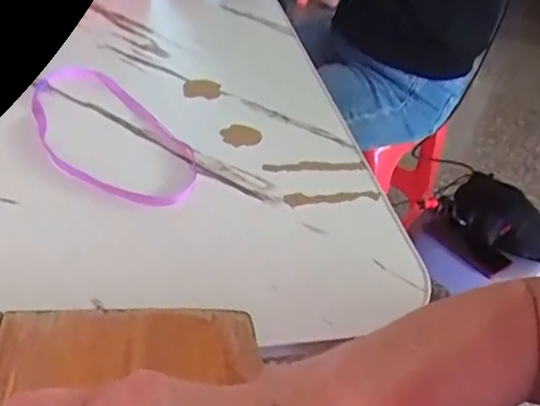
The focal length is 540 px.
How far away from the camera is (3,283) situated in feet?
1.25

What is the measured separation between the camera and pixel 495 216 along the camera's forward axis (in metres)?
1.07

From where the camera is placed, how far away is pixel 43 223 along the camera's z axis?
41.9 cm

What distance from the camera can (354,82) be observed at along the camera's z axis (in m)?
1.01

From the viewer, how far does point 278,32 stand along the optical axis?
0.79 metres

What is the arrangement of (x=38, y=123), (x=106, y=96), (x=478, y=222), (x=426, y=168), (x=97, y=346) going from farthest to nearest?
1. (x=426, y=168)
2. (x=478, y=222)
3. (x=106, y=96)
4. (x=38, y=123)
5. (x=97, y=346)

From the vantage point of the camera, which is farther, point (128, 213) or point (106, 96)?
point (106, 96)

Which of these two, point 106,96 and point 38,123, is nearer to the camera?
point 38,123

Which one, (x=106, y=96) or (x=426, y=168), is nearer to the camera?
(x=106, y=96)

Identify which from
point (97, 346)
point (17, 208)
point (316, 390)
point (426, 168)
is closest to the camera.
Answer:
point (316, 390)

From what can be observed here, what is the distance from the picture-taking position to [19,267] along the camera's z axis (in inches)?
15.42

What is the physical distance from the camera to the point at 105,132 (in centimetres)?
53.8

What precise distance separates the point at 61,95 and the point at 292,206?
28.6cm

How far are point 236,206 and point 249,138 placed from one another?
106mm

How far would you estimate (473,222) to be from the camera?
43.09 inches

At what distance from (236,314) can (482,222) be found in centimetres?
87.6

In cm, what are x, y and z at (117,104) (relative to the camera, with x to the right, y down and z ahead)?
(-16.2, -10.4, 57.1)

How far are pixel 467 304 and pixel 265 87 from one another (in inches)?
20.99

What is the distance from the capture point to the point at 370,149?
1.06 meters

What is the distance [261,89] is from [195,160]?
12.53 inches

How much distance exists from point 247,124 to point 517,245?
0.71 m

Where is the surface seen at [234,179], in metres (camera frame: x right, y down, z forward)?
(-0.032, -0.022, 0.494)

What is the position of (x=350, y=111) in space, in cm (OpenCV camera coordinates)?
(15.1, -17.1, 101.1)
